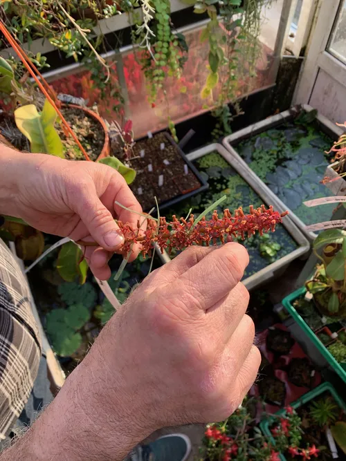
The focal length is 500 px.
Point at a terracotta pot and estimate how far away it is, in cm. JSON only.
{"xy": [103, 125], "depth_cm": 119.6}
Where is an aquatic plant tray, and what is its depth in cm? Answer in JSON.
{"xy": [264, 200], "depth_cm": 133.0}
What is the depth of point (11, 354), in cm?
86.6
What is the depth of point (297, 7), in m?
1.299
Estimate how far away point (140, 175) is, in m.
1.325
